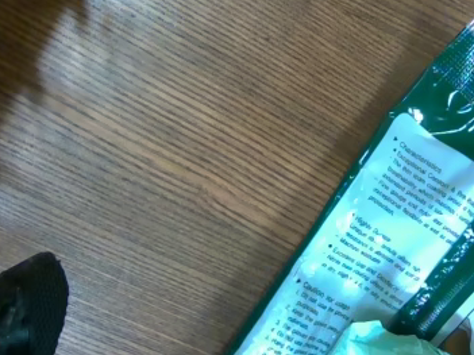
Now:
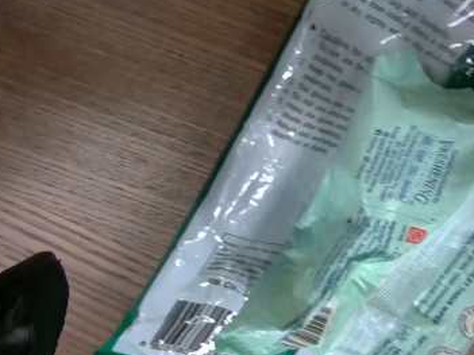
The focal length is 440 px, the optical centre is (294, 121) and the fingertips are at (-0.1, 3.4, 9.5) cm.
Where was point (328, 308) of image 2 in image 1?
out of view
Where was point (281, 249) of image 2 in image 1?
out of view
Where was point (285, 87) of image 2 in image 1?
[272, 326]
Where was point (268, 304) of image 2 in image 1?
out of view
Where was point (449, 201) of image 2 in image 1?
out of view
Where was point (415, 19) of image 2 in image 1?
[374, 275]
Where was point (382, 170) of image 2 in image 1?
out of view
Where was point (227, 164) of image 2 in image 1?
out of view
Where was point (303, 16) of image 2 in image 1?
[291, 271]
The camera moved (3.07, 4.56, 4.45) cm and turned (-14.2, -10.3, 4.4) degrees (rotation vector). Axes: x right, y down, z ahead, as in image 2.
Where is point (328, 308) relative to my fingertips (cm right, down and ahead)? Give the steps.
Same point in image 1: out of view, so can't triangulate
Estimated depth: about 14.4 cm
Right of the camera = (x - centre x) * depth / focal length = (328 - 294) * 14.4 / 440 = 1.1 cm
Down from the camera = (y - centre y) * depth / focal length = (308 - 121) * 14.4 / 440 = 6.1 cm
From the fingertips = (right, down, depth) - fingertips = (1.1, 6.1, 14.4) - (-0.1, 3.4, 9.5) = (1.2, 2.7, 4.9) cm
Between the fingers? no
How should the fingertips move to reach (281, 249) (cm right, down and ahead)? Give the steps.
Same point in image 1: out of view, so can't triangulate
Estimated depth: about 16.2 cm
Right of the camera = (x - centre x) * depth / focal length = (281 - 294) * 16.2 / 440 = -0.5 cm
Down from the camera = (y - centre y) * depth / focal length = (249 - 121) * 16.2 / 440 = 4.7 cm
From the fingertips = (right, down, depth) - fingertips = (-0.5, 4.7, 16.2) - (-0.1, 3.4, 9.5) = (-0.4, 1.3, 6.7) cm
Between the fingers? no
